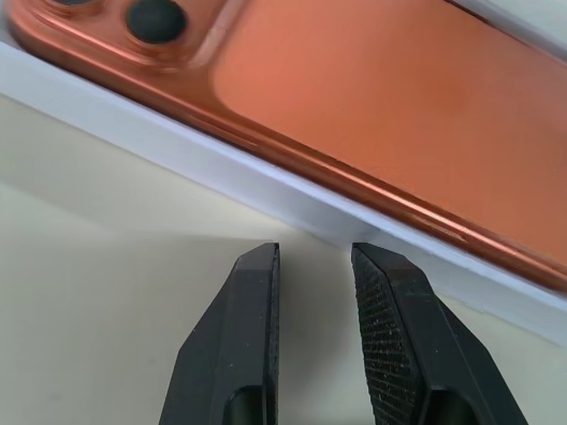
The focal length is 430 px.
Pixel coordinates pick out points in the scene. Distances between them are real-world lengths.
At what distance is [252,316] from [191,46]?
61mm

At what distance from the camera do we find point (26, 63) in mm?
86

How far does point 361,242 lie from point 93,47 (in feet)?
0.236

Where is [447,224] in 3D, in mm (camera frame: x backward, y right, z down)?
(-97, 37, 3)

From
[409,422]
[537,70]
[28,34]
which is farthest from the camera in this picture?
[537,70]

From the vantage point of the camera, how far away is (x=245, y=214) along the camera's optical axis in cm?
10.5

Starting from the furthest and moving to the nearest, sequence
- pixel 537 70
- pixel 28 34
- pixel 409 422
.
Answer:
pixel 537 70, pixel 28 34, pixel 409 422

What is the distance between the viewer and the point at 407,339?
0.209ft

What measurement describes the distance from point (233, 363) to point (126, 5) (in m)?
0.076

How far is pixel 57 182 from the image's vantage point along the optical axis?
0.314ft

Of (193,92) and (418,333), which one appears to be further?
(193,92)

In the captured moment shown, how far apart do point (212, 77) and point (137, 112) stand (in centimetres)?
1.8

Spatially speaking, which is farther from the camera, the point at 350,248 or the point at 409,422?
the point at 350,248

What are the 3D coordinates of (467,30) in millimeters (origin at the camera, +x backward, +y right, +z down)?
(-125, 54, -54)

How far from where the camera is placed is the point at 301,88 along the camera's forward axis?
0.319ft

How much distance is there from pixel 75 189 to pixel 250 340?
5.9 cm

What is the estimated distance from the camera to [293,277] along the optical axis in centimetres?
10.3

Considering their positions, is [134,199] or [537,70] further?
[537,70]

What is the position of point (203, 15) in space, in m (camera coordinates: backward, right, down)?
(-0.096, -0.018, -0.044)

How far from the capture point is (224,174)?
9.8 centimetres

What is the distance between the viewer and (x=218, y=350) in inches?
2.49

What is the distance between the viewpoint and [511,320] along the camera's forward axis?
0.371ft

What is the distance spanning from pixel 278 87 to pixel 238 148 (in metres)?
0.017
